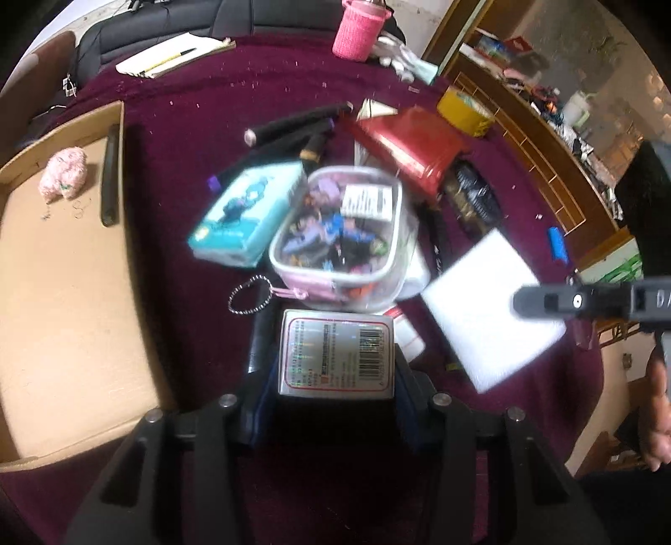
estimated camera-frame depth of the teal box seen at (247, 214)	13.7cm
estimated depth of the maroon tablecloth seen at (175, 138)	18.8cm
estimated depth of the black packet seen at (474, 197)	23.5cm
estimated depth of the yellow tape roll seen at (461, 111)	34.0cm
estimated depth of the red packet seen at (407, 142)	15.6cm
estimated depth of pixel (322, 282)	12.4cm
